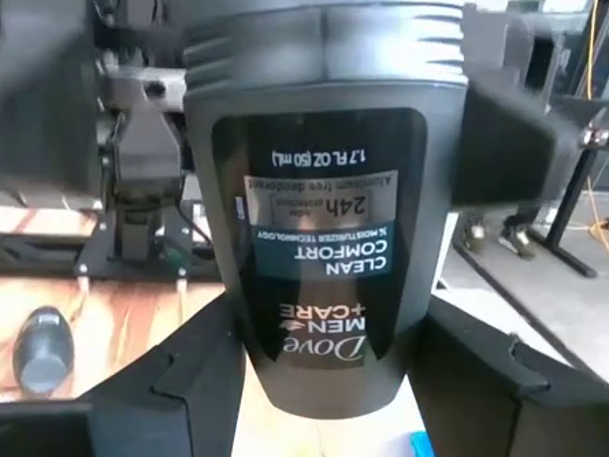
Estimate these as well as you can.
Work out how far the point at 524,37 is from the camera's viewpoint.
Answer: 13.6 centimeters
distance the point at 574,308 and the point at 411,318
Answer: 268.5 centimeters
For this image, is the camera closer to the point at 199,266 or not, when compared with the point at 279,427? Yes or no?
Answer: no
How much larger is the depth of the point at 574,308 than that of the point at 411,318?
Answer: 226.8 centimeters
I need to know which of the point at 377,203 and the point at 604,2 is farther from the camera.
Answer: the point at 604,2
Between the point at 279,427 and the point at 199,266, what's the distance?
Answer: 23.5 centimeters
